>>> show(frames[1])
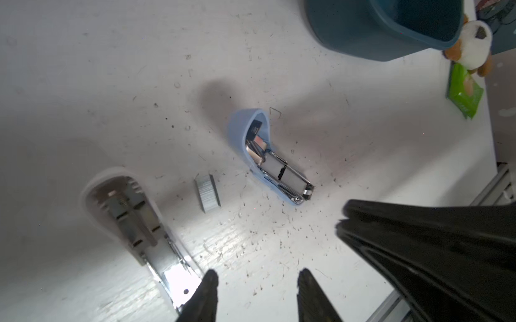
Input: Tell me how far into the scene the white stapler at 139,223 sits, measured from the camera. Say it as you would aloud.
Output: one hundred twenty-nine millimetres
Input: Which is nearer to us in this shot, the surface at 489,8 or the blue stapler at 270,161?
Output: the blue stapler at 270,161
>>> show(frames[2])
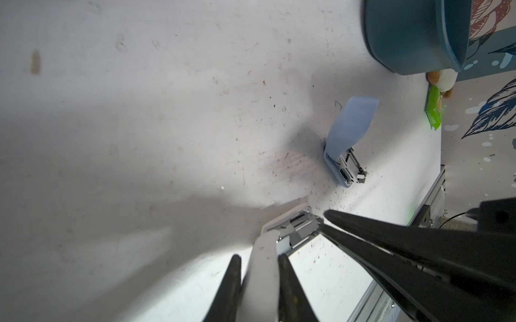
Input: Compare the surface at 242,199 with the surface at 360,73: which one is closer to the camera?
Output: the surface at 242,199
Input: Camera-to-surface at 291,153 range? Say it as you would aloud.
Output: one hundred forty-seven millimetres
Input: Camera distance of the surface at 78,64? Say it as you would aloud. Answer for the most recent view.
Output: seventy-one millimetres
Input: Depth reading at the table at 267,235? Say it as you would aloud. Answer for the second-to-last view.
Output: one hundred eighty-three millimetres
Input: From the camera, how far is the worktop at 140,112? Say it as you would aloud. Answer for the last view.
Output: eighty-four millimetres
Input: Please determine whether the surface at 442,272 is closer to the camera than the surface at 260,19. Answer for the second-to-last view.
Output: yep
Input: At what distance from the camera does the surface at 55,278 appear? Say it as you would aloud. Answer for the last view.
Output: seventy-three millimetres
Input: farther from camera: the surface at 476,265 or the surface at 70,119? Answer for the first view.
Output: the surface at 70,119
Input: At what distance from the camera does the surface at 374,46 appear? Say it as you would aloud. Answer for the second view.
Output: two hundred two millimetres
